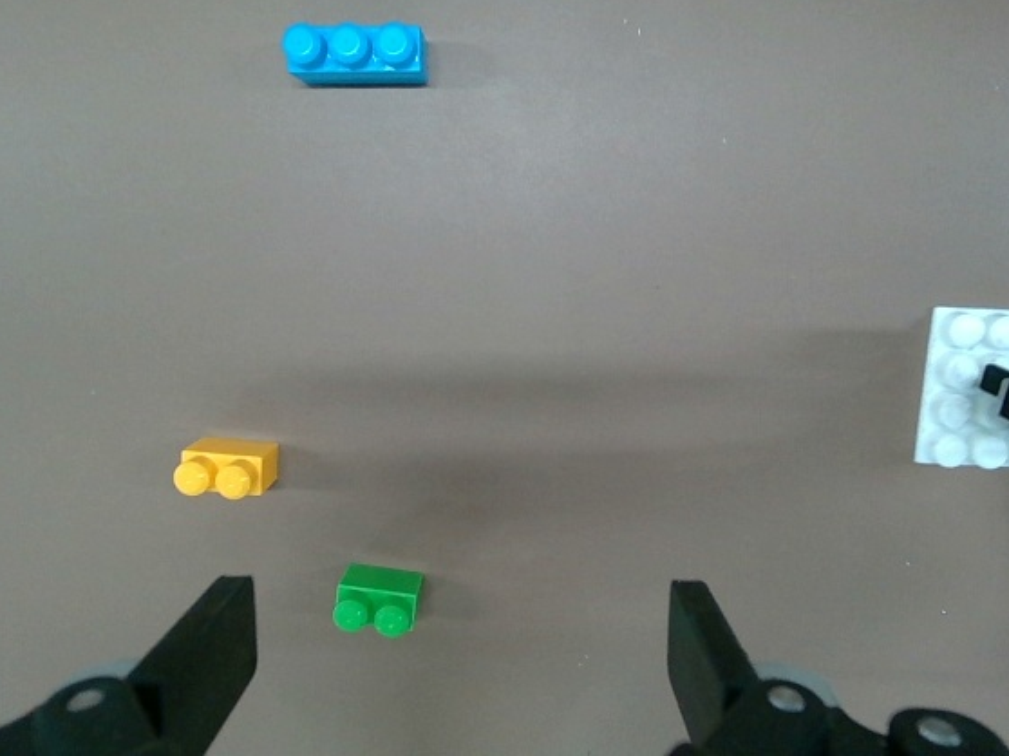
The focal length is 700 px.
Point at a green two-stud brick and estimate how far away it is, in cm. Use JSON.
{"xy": [378, 599], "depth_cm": 54.4}
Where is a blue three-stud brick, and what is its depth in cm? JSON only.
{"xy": [355, 51], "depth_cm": 48.0}
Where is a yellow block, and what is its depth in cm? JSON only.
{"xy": [226, 467], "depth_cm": 52.4}
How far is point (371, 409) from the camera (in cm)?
56.5
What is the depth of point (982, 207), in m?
0.539
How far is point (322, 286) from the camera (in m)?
0.552
